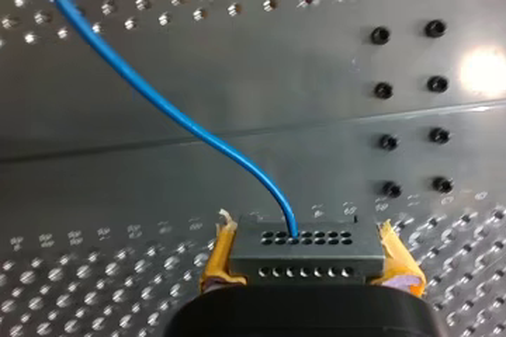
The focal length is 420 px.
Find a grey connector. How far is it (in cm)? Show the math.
Pixel: (309, 264)
Endpoints: (233, 248), (383, 256)
Apparent size = √((383 − 233)² + (256 − 248)²) = 150 px
True size ≈ 4.0 cm
Depth = focal length × true size / apparent size = 420 × 4.0 / 150 = 11.2 cm
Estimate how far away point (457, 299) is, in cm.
28.0
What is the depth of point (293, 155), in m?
0.258
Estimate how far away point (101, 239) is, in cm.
27.7
